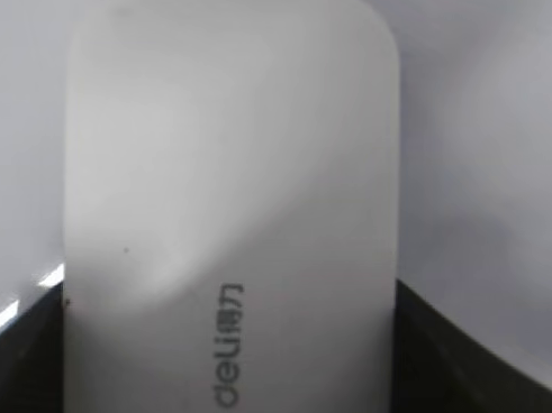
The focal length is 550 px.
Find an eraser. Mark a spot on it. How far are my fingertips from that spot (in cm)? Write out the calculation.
Where the fingertips would meet: pixel (225, 313), depth ≈ 12.1 cm
Eraser: pixel (228, 231), depth ≈ 10.3 cm
Forward = object depth - fingertip depth = 10.3 - 12.1 = -1.8 cm
Right of the fingertips ≈ 0.1 cm
Down from the fingertips ≈ -1.9 cm
Total distance = √(forward² + right² + down²) = √((-1.8)² + 0.1² + (-1.9)²) = 2.6 cm
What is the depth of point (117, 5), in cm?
10.4
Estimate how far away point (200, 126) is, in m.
0.102
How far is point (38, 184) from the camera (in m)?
0.145
